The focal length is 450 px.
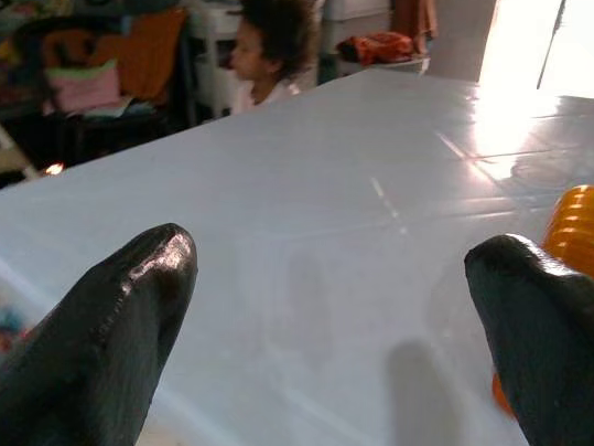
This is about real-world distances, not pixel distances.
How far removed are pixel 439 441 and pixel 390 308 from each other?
0.08m

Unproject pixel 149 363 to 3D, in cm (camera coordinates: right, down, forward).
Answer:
(-2.6, 2.5, 7.9)

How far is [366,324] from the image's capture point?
246 mm

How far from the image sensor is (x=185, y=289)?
0.305 ft

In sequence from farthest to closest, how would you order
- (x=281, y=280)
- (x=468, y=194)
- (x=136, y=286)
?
(x=468, y=194), (x=281, y=280), (x=136, y=286)

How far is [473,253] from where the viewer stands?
0.10 meters

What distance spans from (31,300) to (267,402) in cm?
16.4

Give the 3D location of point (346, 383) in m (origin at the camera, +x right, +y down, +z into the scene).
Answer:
(0.023, 0.076, 0.212)

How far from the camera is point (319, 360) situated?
8.81 inches

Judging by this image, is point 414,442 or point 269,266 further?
point 269,266

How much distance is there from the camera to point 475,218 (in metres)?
0.36

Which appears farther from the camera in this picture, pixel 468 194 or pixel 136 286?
pixel 468 194

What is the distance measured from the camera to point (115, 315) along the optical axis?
0.215 feet

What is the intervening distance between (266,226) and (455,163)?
0.780 ft

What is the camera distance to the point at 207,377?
21.3cm

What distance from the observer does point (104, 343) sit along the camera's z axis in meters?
0.06

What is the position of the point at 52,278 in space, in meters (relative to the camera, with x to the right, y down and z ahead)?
(-0.153, 0.035, 0.276)

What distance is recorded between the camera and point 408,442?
18.6 cm

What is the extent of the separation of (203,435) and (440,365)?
118 millimetres

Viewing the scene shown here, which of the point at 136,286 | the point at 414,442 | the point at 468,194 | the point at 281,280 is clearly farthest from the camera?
the point at 468,194

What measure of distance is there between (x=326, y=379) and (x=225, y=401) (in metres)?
0.05

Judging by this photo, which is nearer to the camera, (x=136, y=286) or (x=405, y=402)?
(x=136, y=286)

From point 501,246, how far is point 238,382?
155mm
